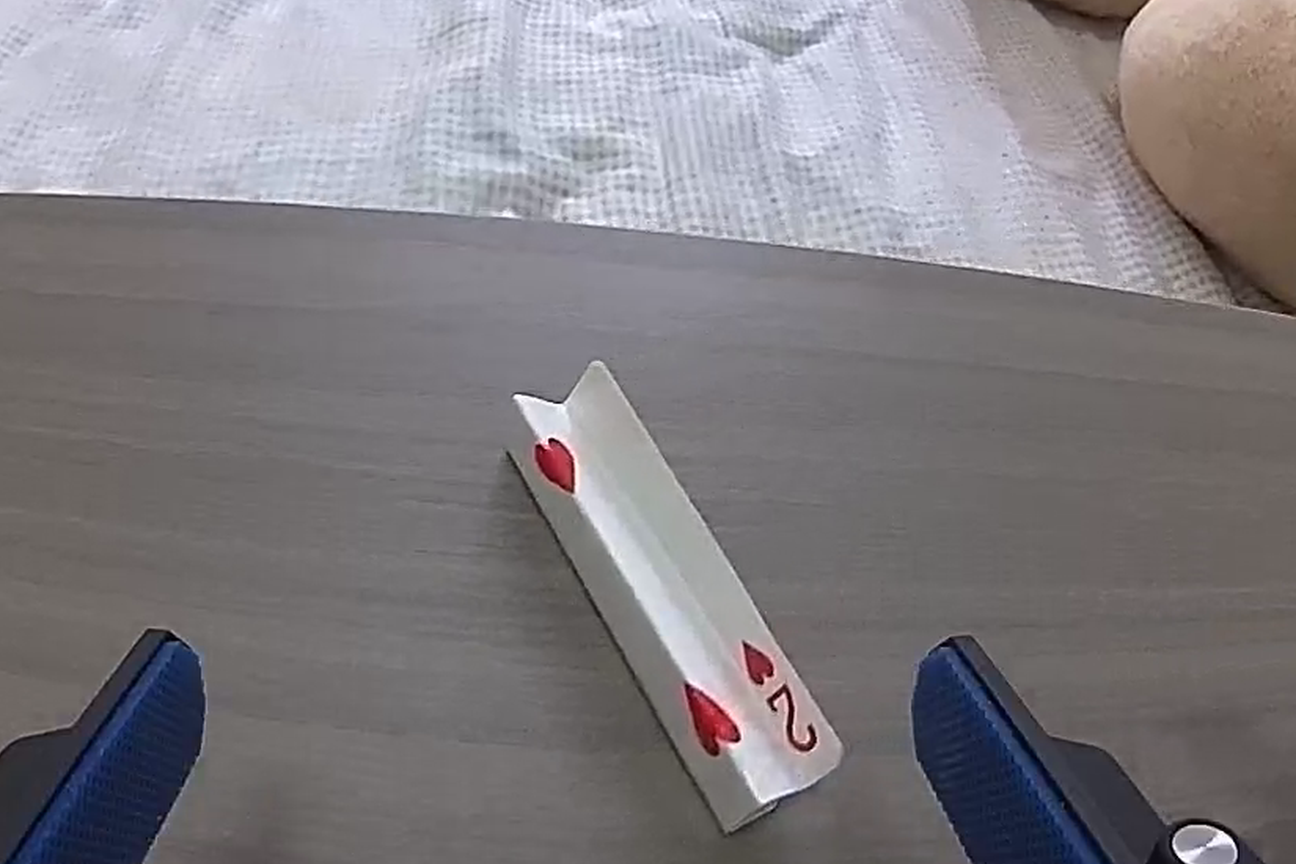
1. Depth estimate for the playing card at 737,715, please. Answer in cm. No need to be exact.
14
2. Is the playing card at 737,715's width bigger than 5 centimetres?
No.
